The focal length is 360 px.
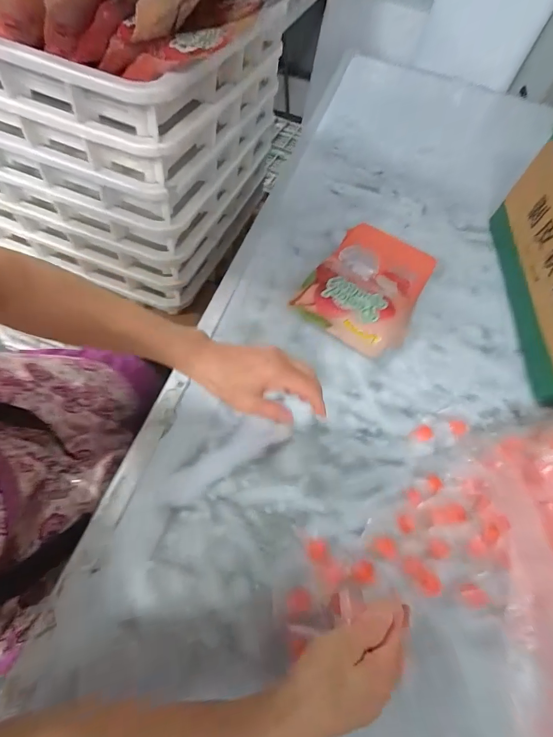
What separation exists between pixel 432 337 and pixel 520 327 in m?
0.164

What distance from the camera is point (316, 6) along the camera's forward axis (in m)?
1.693

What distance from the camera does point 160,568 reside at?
0.360 metres

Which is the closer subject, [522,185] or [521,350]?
[521,350]

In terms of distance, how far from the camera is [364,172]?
2.600ft

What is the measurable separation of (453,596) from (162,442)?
1.161ft

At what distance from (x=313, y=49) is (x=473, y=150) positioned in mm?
1252

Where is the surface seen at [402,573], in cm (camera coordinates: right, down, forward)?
(13.1, 21.4, 37.2)

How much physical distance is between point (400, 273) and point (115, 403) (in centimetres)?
51.3

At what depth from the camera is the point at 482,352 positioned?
0.581m

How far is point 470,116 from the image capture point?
1.335 meters

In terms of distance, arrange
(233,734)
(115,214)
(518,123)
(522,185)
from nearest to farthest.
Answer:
(233,734), (115,214), (522,185), (518,123)

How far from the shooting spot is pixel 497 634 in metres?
0.359

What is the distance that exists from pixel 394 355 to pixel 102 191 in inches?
20.24

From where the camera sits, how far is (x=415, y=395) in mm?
507

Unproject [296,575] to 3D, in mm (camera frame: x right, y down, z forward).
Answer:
(21, 214, 368)

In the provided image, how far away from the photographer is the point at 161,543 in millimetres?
371

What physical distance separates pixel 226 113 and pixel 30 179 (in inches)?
13.23

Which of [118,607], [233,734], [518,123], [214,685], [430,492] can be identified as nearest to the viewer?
[233,734]

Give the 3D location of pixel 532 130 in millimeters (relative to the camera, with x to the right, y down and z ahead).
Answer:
(879, -819, 1226)

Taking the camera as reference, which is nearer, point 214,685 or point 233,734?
point 233,734

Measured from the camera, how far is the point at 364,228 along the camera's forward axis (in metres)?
0.659

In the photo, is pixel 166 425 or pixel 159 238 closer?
pixel 166 425
